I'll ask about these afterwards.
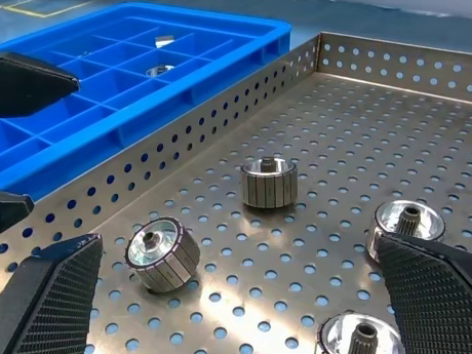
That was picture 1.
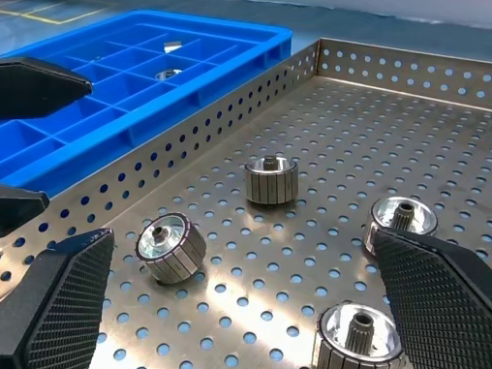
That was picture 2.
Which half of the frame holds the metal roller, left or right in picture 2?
left
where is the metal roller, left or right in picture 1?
left
